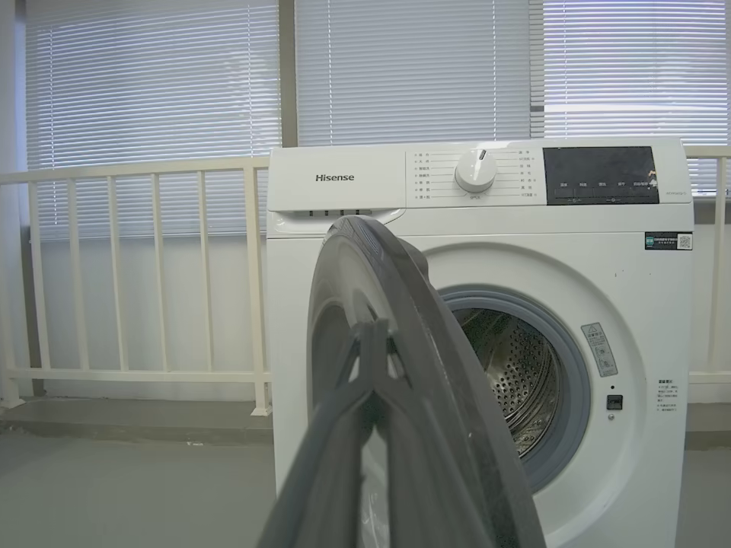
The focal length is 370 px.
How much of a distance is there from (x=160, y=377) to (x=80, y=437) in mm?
342

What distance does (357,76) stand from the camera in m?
1.27

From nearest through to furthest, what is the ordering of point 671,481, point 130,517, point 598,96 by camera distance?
point 671,481 → point 130,517 → point 598,96

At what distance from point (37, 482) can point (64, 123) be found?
118.6cm

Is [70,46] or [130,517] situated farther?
[70,46]

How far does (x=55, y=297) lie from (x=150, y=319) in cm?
36.7

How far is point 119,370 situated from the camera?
133.5 centimetres

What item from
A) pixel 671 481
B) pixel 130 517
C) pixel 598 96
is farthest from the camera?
pixel 598 96

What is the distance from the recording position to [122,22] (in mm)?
1327

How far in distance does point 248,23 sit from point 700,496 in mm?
1931

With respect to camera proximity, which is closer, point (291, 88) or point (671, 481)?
point (671, 481)

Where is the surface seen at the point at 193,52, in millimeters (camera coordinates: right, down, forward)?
(-598, -774, 1312)

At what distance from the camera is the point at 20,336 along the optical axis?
1.37 metres

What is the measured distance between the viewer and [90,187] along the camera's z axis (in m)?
1.31

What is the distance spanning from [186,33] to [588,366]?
1.56 m

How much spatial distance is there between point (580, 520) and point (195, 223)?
125.7cm

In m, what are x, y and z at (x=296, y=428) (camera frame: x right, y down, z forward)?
(-0.095, 0.213, 0.533)

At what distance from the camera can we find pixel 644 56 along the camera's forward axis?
45.18 inches

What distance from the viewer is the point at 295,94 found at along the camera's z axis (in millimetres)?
1298

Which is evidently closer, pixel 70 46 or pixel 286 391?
pixel 286 391

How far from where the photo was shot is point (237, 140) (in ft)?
4.35

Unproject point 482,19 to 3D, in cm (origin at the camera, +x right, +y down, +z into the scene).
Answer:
(38.3, -83.8, 119.8)

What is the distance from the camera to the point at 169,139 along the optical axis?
1347mm
